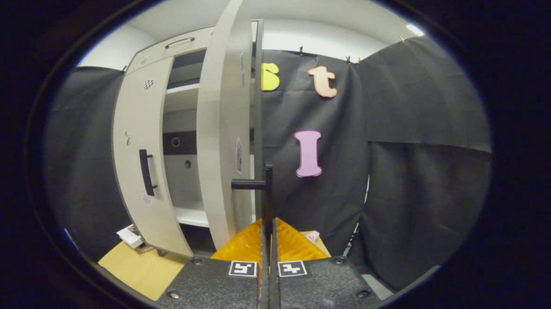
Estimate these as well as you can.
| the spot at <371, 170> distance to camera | 91.3 cm |
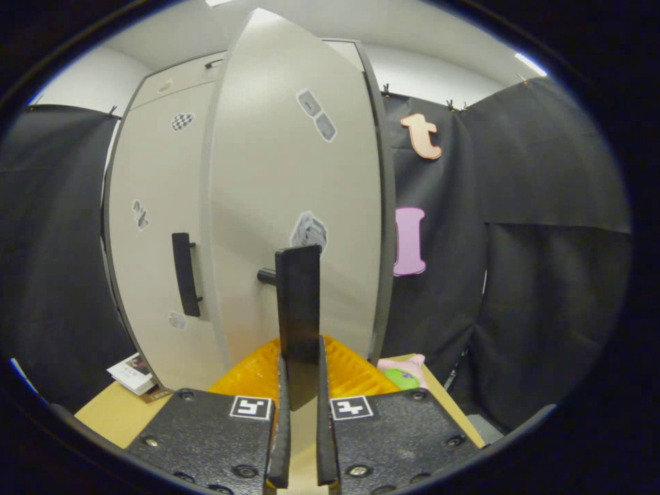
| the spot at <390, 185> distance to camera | 30.5 cm |
